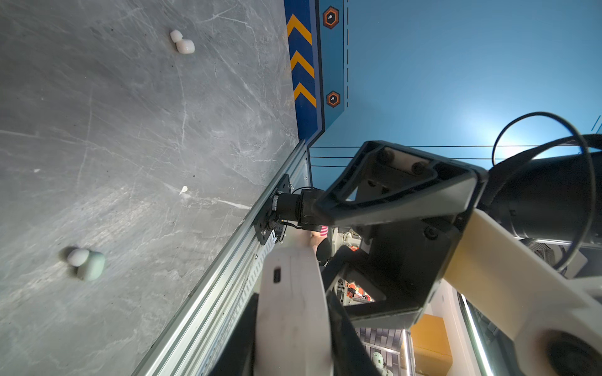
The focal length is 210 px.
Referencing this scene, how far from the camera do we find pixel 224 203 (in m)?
0.34

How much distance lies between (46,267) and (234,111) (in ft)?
0.91

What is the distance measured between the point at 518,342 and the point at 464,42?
65.5 centimetres

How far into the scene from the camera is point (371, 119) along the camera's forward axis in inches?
26.23

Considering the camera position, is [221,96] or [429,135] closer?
[221,96]

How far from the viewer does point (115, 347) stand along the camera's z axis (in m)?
0.20

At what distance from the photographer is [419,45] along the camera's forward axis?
1.793 ft

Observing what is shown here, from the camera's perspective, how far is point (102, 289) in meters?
0.19

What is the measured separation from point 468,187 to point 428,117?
0.63m

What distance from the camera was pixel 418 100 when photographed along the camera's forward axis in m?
0.61

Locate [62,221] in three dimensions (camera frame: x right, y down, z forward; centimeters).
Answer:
(-17.5, 2.7, 16.0)

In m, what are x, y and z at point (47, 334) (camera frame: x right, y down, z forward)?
(-0.182, 0.105, 0.156)

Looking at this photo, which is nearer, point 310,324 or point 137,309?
point 310,324

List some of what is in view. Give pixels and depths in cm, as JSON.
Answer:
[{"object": "case", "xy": [293, 309], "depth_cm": 7.1}]

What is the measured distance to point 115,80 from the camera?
18.8cm

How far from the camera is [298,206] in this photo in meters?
0.49

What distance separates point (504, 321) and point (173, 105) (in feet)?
1.08

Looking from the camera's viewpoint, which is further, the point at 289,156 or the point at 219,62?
the point at 289,156
